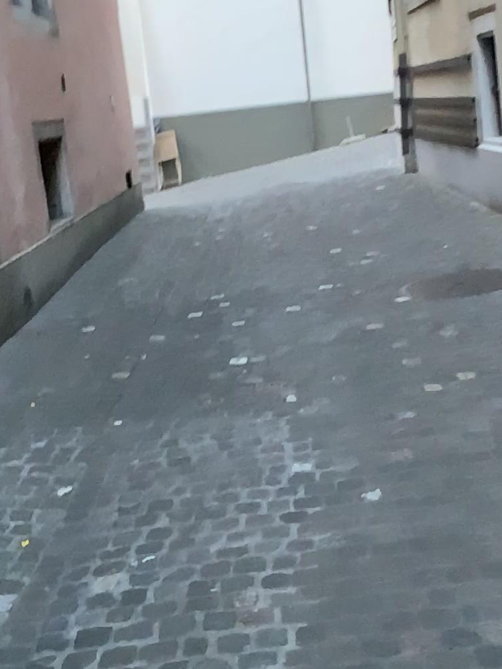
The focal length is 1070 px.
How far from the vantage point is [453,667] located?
2.53 meters

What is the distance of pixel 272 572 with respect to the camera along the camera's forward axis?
308 centimetres

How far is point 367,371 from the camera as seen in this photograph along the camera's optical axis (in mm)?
4801

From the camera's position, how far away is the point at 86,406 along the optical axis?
4852 millimetres

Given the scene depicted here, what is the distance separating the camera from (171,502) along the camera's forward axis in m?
3.67

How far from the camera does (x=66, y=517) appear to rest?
365 cm

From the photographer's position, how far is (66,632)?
9.53ft

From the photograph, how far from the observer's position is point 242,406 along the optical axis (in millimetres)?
4586

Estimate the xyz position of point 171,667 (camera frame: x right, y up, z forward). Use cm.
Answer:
(-19, -80, 268)

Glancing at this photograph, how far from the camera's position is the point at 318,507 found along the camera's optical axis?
348cm
